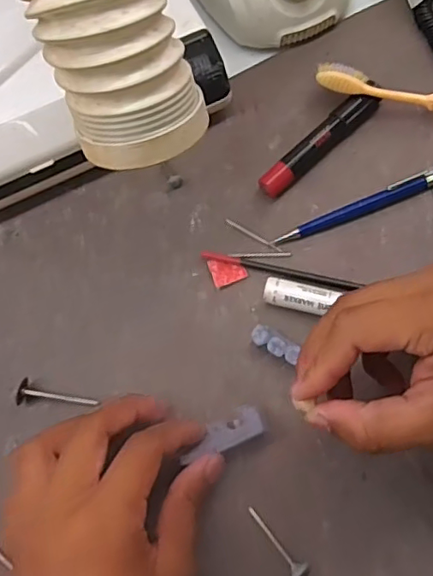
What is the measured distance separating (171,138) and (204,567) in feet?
0.701

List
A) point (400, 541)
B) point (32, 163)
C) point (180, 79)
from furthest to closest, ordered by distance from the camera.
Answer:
1. point (32, 163)
2. point (400, 541)
3. point (180, 79)

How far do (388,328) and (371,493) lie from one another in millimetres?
118

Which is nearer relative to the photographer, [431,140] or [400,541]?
[400,541]

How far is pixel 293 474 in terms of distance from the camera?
12.56 inches

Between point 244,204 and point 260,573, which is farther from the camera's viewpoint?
point 244,204

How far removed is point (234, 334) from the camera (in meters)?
0.347

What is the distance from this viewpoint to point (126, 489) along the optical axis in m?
0.262

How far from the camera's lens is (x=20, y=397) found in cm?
35.0

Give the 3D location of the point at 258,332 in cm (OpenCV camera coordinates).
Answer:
(2.4, 2.4, 33.0)

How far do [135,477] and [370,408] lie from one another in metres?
0.106

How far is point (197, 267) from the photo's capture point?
0.362m

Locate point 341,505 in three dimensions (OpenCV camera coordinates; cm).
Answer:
(6.6, 11.1, 31.1)

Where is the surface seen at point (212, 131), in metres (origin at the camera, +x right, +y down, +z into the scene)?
(-0.003, -0.111, 0.390)

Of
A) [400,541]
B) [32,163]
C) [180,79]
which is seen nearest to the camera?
[180,79]

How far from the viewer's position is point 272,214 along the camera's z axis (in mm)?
363

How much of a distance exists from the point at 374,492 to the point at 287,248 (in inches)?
5.65

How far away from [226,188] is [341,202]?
0.077 m

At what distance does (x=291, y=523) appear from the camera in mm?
314

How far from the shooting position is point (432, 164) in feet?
1.168

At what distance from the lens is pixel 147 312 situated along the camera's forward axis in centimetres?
36.2

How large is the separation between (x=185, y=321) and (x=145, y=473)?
4.11 inches

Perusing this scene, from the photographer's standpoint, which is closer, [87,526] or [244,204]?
[87,526]
